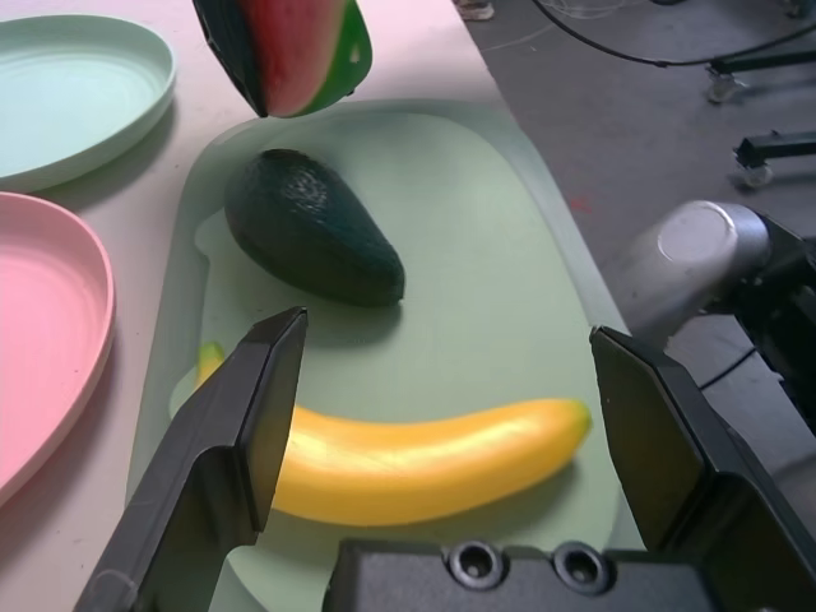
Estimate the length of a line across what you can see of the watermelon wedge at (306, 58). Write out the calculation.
Actual span: about 8.3 cm
Edges: (218, 58), (371, 58)
Apparent span = 371 - 218 = 153 px
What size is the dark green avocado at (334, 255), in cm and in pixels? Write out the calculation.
Actual span: about 8.9 cm
Edges: (246, 167), (383, 305)
Apparent span = sqrt((383 - 246)^2 + (305 - 167)^2) = 194 px
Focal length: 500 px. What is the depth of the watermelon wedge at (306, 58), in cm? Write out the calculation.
Depth = focal length * actual span / apparent span = 500 * 8.3 / 153 = 27.1 cm
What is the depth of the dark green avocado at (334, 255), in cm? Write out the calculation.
Depth = focal length * actual span / apparent span = 500 * 8.9 / 194 = 22.9 cm
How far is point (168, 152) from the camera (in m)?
0.32
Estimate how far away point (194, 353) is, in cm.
23.0
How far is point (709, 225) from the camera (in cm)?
44.7
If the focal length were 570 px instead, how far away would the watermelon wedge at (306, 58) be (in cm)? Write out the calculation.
Depth = focal length * actual span / apparent span = 570 * 8.3 / 153 = 30.9 cm
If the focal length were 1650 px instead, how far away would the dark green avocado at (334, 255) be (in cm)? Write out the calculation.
Depth = focal length * actual span / apparent span = 1650 * 8.9 / 194 = 75.7 cm
